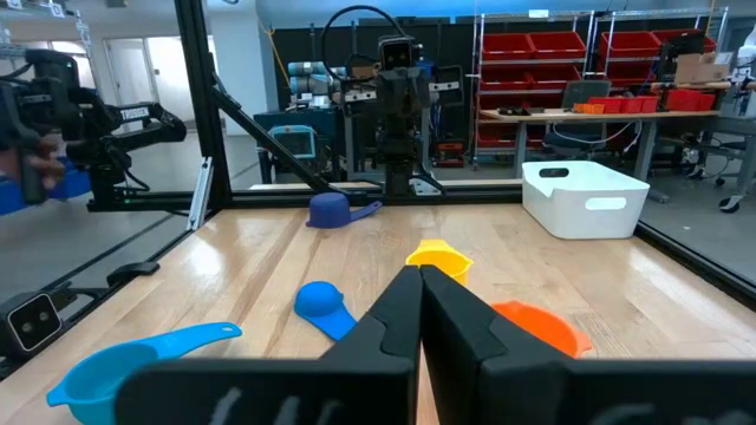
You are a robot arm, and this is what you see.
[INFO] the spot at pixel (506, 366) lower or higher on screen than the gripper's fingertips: lower
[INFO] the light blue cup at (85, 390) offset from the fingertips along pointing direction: 12.4 cm
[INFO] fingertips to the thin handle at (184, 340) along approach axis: 17.2 cm
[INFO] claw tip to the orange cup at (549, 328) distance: 24.0 cm
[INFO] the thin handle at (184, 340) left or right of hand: left
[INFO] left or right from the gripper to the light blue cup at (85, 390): left
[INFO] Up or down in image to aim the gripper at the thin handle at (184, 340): down
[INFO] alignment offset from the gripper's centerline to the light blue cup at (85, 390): left: 23.2 cm, then down: 16.7 cm
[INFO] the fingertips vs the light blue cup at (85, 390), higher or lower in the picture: higher
